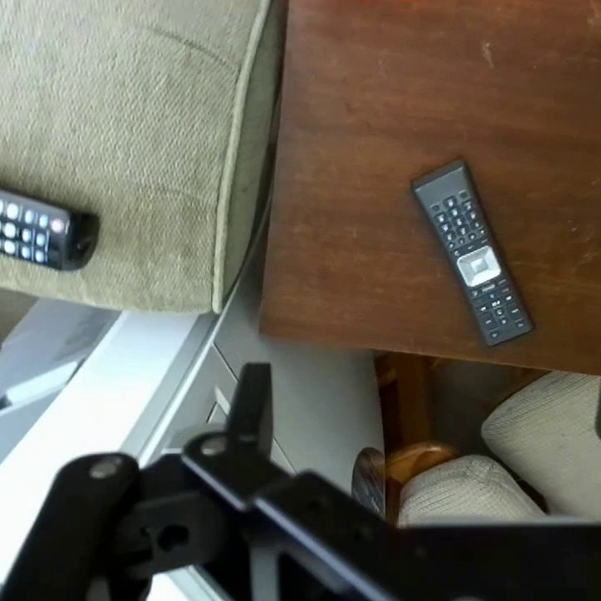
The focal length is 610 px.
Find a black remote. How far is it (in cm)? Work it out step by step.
Location: (443, 190)
Opposite edges: (452, 265), (495, 244)
Size in pixels = √((495 − 452)² + (265 − 244)²) = 48 px
Physical size ≈ 4.3 cm
Distance = focal length × physical size / size in pixels = 610 × 4.3 / 48 = 54.6 cm
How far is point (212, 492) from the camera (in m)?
0.105
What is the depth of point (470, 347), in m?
0.640
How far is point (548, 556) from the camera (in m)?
0.089
